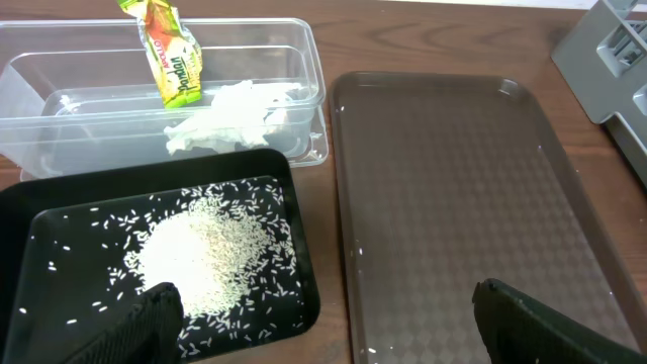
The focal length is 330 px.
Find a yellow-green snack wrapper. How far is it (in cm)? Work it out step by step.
Position in the image: (174, 52)
Edge pixels: (147, 54), (191, 35)
Span in pixels = sqrt((191 - 147)**2 + (54 - 35)**2) = 48 px
Real span ~ 5.2 cm
Distance from the camera = focal length * real span / span in pixels = 330 * 5.2 / 48 = 35.8 cm
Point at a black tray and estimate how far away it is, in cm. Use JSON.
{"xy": [45, 213], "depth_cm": 32.9}
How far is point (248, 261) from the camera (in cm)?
32.5
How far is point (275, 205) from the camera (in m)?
0.359
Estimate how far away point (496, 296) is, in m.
0.087
